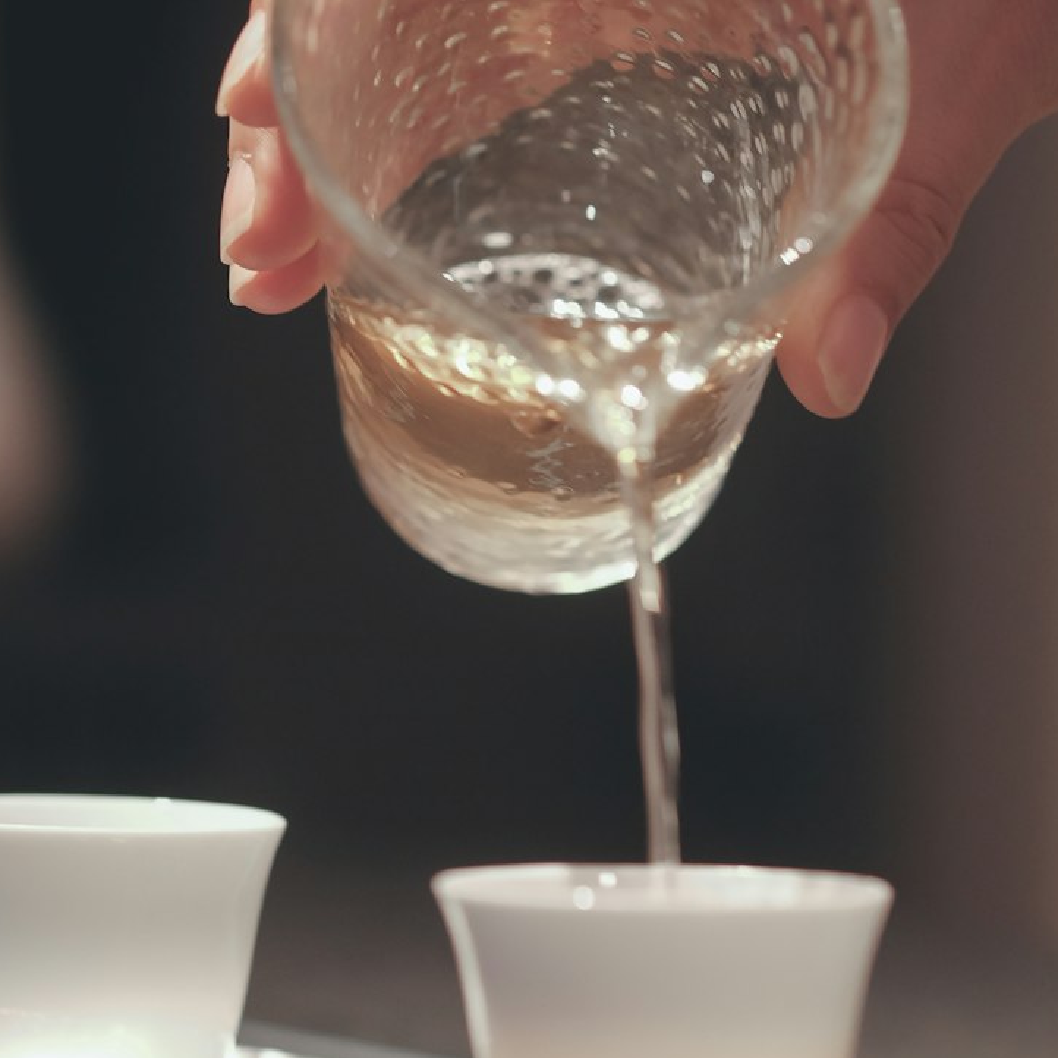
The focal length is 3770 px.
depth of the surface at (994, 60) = 70.9 centimeters.
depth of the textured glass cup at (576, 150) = 62.4 centimeters.
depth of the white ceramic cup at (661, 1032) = 49.8 centimeters.
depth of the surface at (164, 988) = 57.0 centimeters.
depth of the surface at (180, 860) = 56.6 centimeters.
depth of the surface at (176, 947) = 56.9 centimeters.
